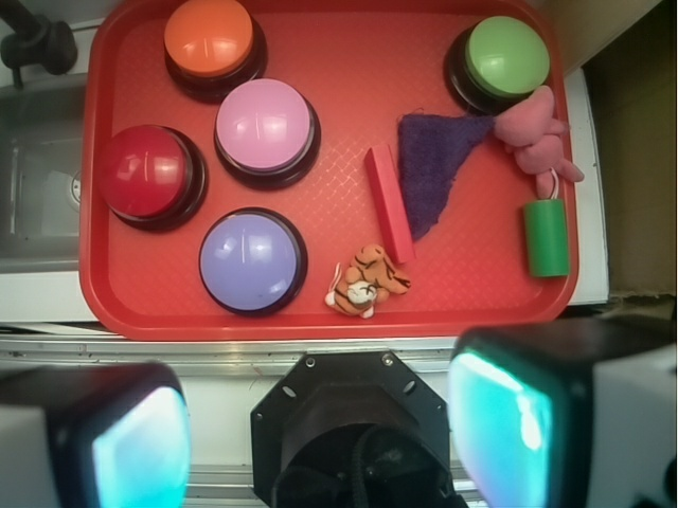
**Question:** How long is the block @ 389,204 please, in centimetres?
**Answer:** 9.1 cm

